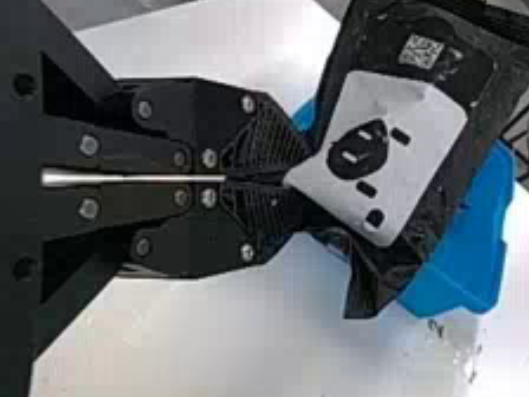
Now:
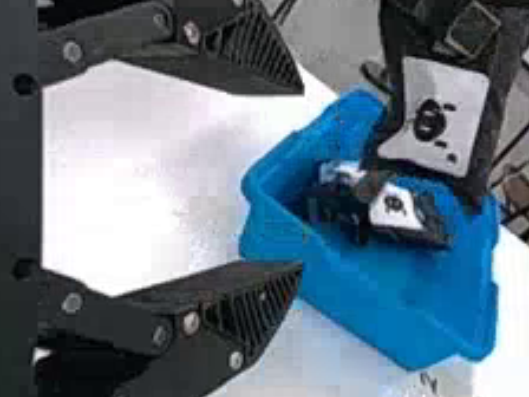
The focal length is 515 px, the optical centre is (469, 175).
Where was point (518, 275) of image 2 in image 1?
[528, 233]
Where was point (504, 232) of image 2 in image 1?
[519, 191]
